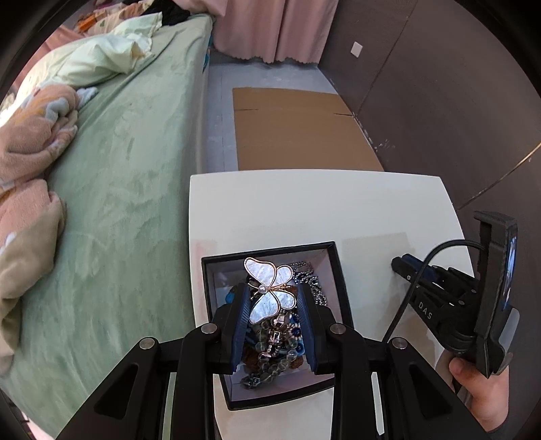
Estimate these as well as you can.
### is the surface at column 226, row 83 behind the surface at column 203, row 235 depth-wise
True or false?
True.

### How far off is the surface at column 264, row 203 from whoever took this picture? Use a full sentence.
In this image, the depth of the surface at column 264, row 203 is roughly 227 mm.

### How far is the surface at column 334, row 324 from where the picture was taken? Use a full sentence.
The surface at column 334, row 324 lies at roughly 82 mm from the camera.

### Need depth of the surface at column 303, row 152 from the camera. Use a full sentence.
From where the picture was taken, the surface at column 303, row 152 is about 835 mm away.

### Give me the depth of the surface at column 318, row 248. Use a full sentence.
The camera's distance to the surface at column 318, row 248 comes out to 160 mm.

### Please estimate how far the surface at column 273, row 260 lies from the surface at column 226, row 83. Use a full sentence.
In the real scene, the surface at column 273, row 260 and the surface at column 226, row 83 are separated by 1255 mm, point to point.

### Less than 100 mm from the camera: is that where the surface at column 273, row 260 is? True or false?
False.

